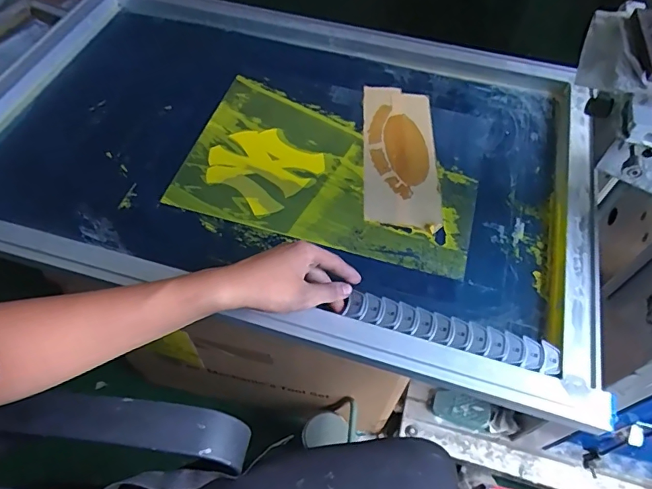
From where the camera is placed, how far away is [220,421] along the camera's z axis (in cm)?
50.4

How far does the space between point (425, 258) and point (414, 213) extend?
0.07m

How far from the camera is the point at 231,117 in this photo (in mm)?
718

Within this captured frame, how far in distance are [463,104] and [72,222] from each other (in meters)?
0.60

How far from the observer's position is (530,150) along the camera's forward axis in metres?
0.70

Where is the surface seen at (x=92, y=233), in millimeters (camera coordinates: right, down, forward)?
(-296, -13, 595)

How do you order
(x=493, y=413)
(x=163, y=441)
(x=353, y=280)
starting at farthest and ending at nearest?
(x=493, y=413)
(x=353, y=280)
(x=163, y=441)

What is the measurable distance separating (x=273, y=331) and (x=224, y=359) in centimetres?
38.1

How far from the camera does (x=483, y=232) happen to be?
2.000 feet

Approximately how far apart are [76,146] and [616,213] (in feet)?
2.80

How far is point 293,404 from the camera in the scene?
3.207 feet

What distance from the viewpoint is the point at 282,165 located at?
67.5 centimetres

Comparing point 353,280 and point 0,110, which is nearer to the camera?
point 353,280

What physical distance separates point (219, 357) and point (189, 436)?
364mm

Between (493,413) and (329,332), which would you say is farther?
(493,413)

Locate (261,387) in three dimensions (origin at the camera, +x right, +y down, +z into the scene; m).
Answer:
(-0.129, 0.288, 0.932)

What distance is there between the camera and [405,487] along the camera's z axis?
21.15 inches

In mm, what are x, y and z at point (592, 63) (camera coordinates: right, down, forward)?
(247, -166, 442)

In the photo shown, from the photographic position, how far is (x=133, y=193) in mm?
640

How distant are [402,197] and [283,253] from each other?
231 mm

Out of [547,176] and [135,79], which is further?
[135,79]

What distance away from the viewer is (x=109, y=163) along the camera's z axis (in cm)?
66.7

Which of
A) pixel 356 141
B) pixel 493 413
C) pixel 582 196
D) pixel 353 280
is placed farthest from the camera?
pixel 493 413
